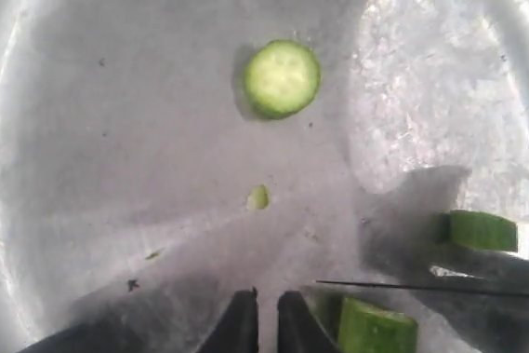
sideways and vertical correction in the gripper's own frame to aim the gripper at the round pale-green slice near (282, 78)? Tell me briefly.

Move the gripper 0.4cm right and 5.8cm up.

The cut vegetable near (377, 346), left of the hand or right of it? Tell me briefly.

Right, that's it.

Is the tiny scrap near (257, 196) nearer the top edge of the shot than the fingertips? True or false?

True.

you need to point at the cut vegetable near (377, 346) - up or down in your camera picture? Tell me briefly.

Down, in the image.

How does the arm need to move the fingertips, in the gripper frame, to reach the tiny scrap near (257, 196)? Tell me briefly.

The fingertips need to go 0.3cm left, 2.2cm up and 3.9cm forward.

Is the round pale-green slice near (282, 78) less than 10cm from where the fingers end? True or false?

true

